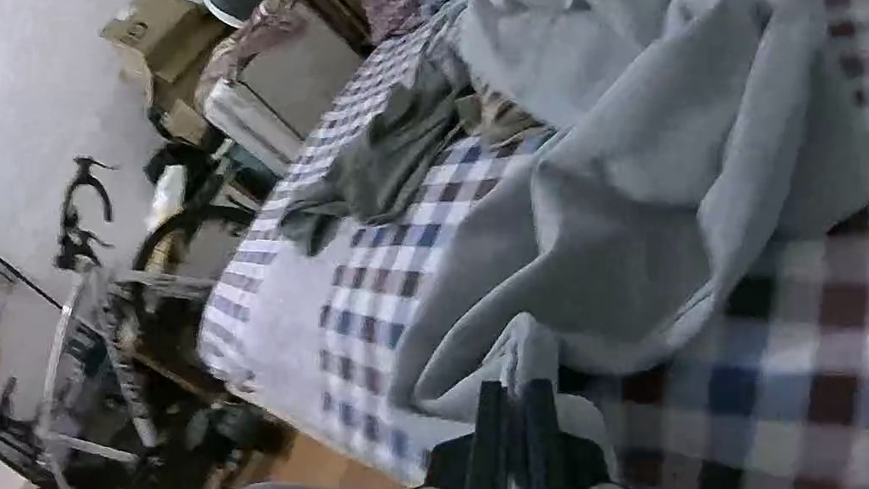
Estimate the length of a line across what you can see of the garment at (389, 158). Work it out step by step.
Physical size ~ 29.5 cm
Endpoints: (306, 252), (461, 78)
Size in pixels = sqrt((461 - 306)**2 + (252 - 78)**2) = 233 px
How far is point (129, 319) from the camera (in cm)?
134.1
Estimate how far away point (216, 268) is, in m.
1.60
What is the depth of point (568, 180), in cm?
27.5
